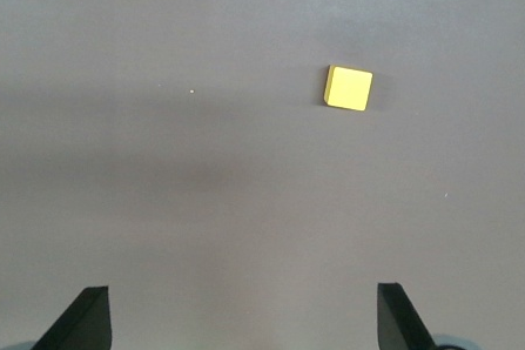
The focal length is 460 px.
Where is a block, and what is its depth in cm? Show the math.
Pixel: (348, 89)
Opposite edges: (324, 84), (369, 92)
Size in pixels = √((369 − 324)² + (92 − 84)²) = 46 px
Real size ≈ 5.9 cm
Distance from the camera = focal length × real size ÷ size in pixels = 460 × 5.9 ÷ 46 = 59.0 cm
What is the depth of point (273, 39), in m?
0.614
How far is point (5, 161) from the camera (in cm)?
65.2
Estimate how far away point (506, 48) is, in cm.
61.2
